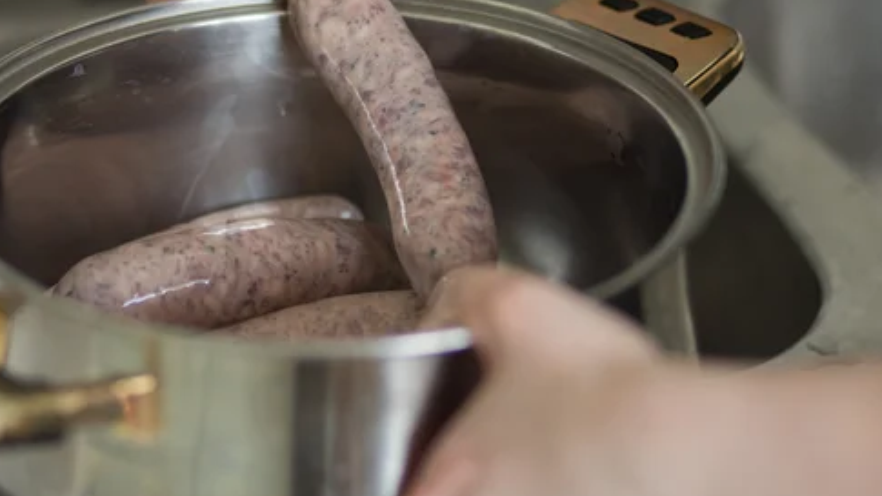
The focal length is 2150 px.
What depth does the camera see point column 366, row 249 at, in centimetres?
approx. 71.7 centimetres

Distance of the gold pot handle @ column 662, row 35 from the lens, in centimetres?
approx. 73.1 centimetres

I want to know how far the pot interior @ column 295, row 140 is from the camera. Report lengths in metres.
approx. 0.749 metres

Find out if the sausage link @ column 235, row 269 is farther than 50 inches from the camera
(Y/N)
N

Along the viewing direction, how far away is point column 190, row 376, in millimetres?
approx. 562 millimetres

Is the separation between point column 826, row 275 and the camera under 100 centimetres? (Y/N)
Y

